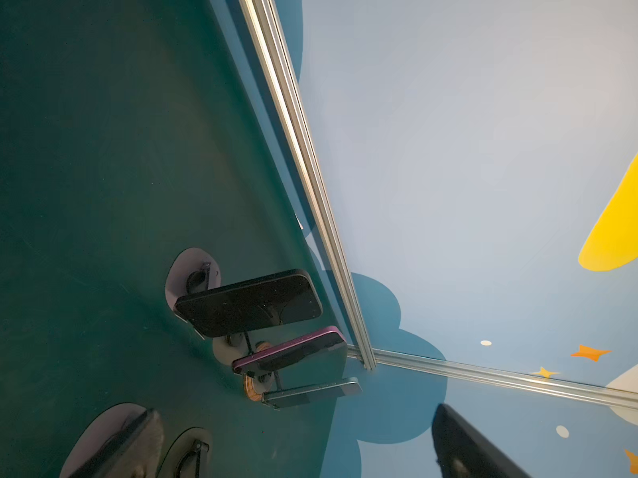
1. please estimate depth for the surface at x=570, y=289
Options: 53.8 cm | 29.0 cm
53.8 cm
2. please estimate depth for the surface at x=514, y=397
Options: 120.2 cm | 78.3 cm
78.3 cm
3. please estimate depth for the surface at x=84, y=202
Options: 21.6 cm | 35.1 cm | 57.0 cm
21.6 cm
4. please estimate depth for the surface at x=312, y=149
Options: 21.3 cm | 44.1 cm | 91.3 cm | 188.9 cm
44.1 cm
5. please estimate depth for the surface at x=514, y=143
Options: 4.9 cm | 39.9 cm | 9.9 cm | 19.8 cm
39.9 cm
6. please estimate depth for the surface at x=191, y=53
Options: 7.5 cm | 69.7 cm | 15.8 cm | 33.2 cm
33.2 cm
